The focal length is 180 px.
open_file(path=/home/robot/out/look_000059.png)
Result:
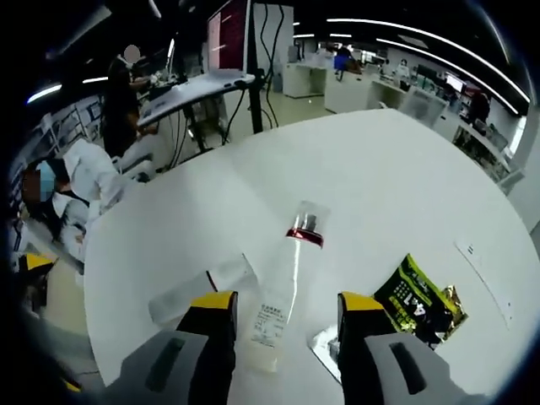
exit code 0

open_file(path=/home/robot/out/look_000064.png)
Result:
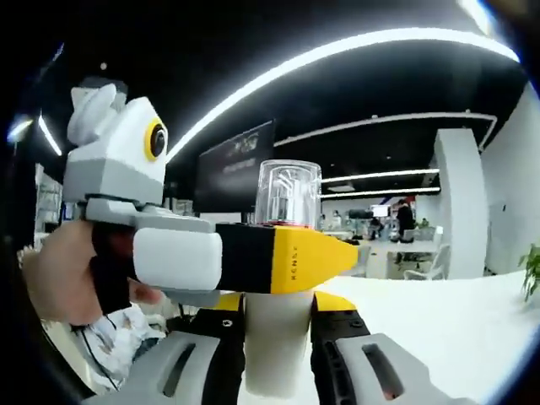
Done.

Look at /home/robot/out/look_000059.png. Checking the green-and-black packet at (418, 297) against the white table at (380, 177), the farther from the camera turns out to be the white table.
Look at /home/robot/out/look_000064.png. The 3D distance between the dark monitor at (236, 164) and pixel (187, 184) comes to 4531 mm.
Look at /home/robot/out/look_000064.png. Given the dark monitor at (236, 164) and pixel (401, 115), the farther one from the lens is pixel (401, 115).
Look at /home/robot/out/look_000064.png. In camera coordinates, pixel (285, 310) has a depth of 80 mm.
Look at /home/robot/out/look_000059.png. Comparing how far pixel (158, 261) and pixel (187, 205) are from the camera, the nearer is pixel (158, 261).
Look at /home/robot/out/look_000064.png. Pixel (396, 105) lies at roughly 1961 mm from the camera.
